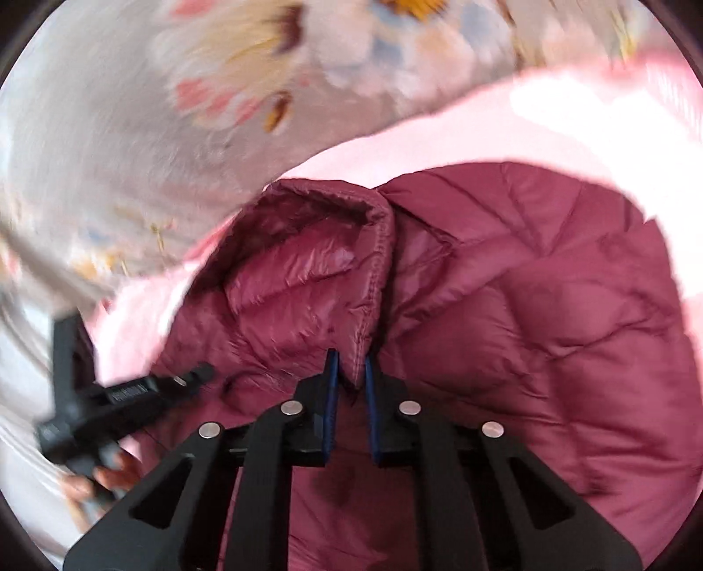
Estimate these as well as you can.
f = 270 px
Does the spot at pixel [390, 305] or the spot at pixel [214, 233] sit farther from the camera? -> spot at pixel [214, 233]
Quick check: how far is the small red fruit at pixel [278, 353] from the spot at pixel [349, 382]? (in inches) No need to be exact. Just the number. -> not in frame
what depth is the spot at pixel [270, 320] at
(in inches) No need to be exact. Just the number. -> 8
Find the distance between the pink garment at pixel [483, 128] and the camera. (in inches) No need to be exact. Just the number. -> 8
